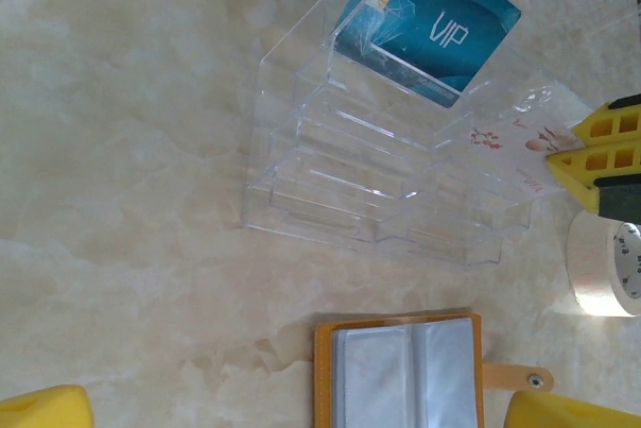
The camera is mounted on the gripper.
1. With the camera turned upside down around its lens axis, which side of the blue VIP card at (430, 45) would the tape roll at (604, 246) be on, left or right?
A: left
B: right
A: left
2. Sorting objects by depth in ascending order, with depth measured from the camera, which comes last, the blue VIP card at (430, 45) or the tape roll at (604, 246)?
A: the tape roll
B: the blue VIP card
A: the tape roll
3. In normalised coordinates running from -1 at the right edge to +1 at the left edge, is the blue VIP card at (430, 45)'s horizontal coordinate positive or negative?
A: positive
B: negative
B: negative
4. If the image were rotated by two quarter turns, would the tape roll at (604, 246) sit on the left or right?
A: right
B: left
B: left
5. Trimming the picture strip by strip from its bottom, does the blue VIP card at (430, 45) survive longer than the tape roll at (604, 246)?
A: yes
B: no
A: yes
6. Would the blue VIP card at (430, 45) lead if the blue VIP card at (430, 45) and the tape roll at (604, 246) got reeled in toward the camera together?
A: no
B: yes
B: yes
